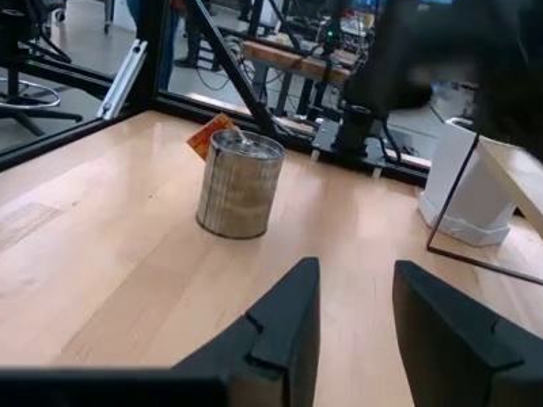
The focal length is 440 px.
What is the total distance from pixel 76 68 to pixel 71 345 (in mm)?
656

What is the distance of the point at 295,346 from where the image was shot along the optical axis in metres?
0.065

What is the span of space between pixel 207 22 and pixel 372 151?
33.7 cm

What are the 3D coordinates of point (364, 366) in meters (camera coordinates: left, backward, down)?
(-0.069, -0.320, 0.121)

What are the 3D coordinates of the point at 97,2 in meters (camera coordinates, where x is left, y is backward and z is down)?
(1.597, -4.272, -1.868)

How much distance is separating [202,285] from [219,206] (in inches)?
3.80

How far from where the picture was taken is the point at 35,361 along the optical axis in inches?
10.76

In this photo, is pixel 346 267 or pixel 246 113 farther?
pixel 246 113

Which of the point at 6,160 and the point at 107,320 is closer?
the point at 107,320

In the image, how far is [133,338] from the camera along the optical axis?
0.997 ft

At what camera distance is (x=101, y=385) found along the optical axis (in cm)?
3.5

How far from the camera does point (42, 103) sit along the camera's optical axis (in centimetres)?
266.4

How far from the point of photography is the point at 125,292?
0.344m

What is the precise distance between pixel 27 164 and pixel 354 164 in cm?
45.5

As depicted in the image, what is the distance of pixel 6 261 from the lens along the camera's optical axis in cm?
35.0

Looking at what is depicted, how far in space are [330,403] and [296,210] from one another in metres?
0.280

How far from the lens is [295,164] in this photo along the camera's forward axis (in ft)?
2.237

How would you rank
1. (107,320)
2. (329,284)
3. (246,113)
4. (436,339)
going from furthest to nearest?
(246,113), (329,284), (107,320), (436,339)

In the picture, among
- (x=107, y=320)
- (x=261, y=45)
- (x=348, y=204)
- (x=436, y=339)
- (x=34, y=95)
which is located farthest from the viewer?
(x=34, y=95)

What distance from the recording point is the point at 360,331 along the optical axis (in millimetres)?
356

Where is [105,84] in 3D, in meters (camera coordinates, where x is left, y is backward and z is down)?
(0.276, -0.775, -0.200)

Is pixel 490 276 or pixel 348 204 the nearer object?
pixel 490 276

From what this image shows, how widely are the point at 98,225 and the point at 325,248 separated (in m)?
0.221
